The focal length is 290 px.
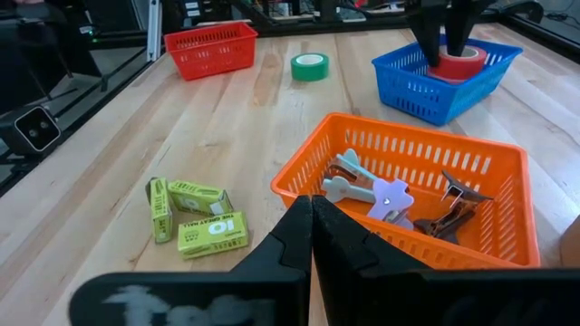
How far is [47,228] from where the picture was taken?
10.48 inches

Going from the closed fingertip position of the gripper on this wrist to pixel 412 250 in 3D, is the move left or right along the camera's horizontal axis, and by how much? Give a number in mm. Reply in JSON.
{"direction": "right", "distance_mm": 61}

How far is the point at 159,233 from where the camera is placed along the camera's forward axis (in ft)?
0.782

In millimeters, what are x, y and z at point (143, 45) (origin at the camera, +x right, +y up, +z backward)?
(-352, 282, -706)

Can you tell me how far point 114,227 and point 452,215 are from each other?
0.940 feet

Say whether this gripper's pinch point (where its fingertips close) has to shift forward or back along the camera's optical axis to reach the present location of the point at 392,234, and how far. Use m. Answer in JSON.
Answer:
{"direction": "forward", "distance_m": 0.060}

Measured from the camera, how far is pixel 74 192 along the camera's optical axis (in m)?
0.303

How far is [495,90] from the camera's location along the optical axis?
0.398 m

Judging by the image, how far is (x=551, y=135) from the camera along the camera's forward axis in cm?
31.3

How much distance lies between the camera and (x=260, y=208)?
266mm

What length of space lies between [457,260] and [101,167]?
1.164 ft

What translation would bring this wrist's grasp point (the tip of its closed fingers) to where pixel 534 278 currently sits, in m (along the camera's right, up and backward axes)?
(0.019, 0.004, 0.074)

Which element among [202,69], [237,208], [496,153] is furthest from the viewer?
[202,69]

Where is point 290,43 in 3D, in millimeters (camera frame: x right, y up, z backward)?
(1, 257, -632)

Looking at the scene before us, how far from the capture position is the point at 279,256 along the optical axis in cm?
6.4

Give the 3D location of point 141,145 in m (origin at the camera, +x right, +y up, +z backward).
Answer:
(-0.182, 0.021, -0.362)

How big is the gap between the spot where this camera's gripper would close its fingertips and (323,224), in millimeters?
23

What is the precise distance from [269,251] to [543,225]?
261 mm

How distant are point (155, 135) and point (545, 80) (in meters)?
0.539

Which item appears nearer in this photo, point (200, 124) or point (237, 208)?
point (237, 208)

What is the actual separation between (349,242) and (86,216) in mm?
289

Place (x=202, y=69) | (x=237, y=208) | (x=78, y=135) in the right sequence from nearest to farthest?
(x=237, y=208) < (x=78, y=135) < (x=202, y=69)

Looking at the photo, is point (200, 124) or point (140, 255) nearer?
point (140, 255)

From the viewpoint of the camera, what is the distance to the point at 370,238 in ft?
0.241

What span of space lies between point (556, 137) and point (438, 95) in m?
0.131

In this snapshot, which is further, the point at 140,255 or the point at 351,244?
the point at 140,255

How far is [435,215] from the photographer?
9.50 inches
